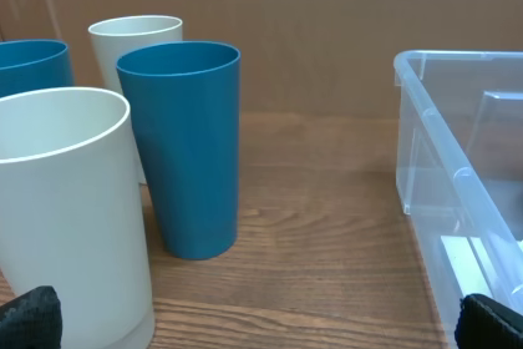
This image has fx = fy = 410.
- If the photo is rotated 180 degrees, on which side of the blue cup located at <179, 75> does the white cup located at <71, 244> appear, right or left?
(1) right (2) left
- 1
- Would pulling the white cup located at <71, 244> toward the blue cup located at <179, 75> mean dragging it to the right in the image?
(1) yes (2) no
- 1
